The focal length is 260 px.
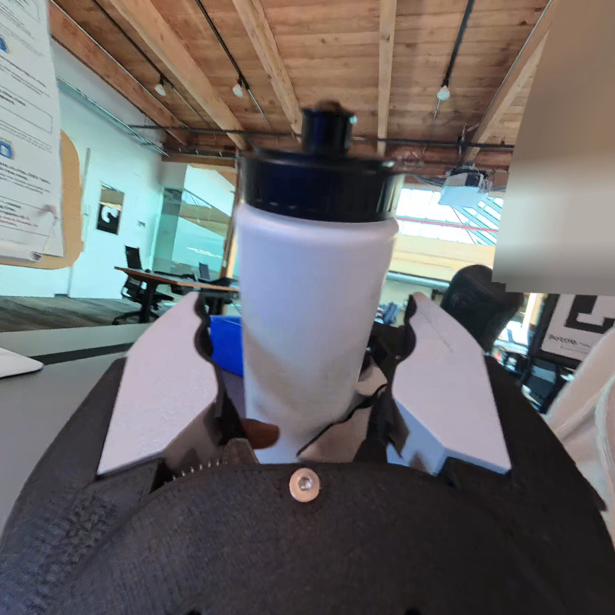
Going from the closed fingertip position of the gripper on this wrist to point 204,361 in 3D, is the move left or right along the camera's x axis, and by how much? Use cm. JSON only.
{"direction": "left", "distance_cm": 3.2}

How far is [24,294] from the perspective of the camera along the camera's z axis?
144.42 inches

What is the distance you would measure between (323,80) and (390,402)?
13.698 feet

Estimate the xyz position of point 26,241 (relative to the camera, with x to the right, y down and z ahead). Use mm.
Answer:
(-401, -94, 368)

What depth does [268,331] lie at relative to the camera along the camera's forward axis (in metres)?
0.114

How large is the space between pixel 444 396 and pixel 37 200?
57.2 cm

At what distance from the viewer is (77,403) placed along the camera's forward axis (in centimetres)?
31.5

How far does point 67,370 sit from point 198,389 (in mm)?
467

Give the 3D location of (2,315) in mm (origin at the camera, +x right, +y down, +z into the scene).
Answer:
(-3167, 85, 2681)

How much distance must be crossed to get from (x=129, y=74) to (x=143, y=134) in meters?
1.039

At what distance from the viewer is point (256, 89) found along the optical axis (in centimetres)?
355.0

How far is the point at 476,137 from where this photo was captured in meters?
3.297

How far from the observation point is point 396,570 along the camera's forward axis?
4.0cm

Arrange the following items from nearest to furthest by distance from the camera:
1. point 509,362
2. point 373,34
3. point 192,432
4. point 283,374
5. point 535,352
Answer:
point 192,432
point 283,374
point 535,352
point 373,34
point 509,362

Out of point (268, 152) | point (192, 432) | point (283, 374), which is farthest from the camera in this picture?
point (283, 374)

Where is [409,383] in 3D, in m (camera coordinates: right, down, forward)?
(0.029, 0.022, 0.074)

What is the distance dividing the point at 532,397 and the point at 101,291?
248.10 inches

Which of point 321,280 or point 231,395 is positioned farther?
point 231,395

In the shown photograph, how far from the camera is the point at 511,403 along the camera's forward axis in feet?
0.225

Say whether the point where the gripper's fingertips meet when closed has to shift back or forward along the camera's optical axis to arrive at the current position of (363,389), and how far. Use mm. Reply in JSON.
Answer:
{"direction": "forward", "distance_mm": 24}

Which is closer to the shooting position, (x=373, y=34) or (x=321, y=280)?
(x=321, y=280)

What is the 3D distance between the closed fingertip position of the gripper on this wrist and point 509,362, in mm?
4004

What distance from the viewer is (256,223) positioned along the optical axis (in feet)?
0.300

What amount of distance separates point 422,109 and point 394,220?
165.95 inches

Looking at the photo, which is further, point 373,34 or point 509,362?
point 509,362

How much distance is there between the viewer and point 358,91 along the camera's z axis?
3.200m

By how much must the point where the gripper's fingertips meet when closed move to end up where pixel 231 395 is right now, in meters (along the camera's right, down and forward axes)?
(-0.123, 0.153, 0.277)
